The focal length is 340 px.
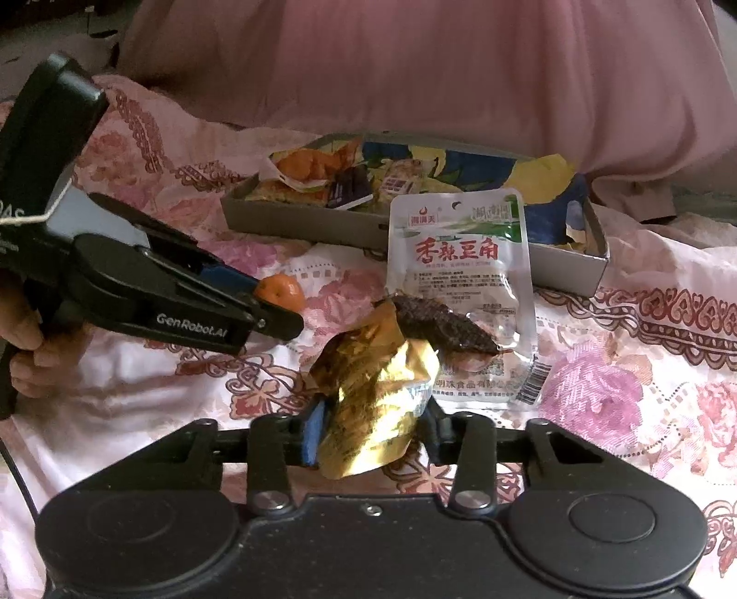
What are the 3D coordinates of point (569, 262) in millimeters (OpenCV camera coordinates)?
(144, -40, 221)

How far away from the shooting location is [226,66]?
686 mm

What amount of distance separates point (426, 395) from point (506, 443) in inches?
1.66

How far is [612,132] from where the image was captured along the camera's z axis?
1.150 feet

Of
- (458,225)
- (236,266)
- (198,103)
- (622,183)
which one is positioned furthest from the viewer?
(198,103)

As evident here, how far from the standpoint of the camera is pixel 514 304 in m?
0.207

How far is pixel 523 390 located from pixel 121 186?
59.0 centimetres

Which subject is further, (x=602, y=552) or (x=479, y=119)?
(x=479, y=119)

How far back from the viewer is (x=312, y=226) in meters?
0.292

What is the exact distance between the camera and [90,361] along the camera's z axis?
0.179 meters

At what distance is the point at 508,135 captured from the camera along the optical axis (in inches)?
18.19

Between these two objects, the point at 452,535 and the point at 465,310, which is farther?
the point at 465,310

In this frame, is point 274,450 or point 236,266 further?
point 236,266

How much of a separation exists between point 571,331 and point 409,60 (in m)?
0.585

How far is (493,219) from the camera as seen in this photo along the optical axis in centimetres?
23.0

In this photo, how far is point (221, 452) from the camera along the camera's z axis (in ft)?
0.262

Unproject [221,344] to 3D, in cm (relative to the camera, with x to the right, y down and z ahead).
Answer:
(-6.1, 1.1, 13.1)

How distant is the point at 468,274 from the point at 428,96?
1.600 feet

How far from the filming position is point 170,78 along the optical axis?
0.703m

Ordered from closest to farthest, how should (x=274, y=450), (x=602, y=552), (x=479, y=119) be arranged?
(x=602, y=552) < (x=274, y=450) < (x=479, y=119)

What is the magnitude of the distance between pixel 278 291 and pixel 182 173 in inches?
13.22

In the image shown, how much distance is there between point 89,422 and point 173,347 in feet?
0.267

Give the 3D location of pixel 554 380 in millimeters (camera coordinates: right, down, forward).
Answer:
(107, 37, 180)
